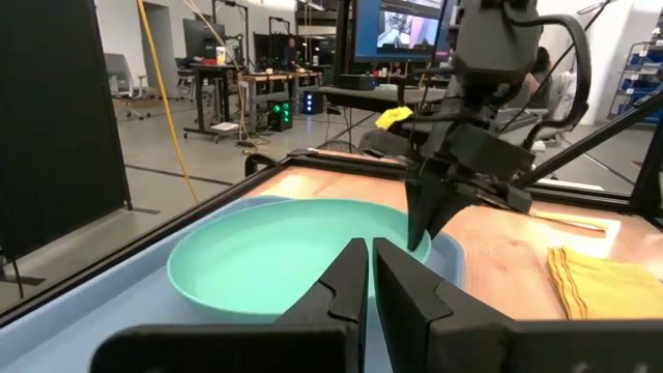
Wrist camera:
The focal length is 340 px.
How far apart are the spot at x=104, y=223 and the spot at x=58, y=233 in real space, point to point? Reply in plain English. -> Straight line: 0.30m.
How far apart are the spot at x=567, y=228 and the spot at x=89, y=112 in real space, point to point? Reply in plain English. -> Straight line: 2.59m.
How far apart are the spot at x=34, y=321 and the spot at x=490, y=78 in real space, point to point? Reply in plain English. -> Straight line: 0.44m.
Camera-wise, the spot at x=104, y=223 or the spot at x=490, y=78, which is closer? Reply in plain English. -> The nearer one is the spot at x=490, y=78.
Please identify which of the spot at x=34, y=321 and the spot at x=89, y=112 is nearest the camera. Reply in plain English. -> The spot at x=34, y=321 is the nearer one.
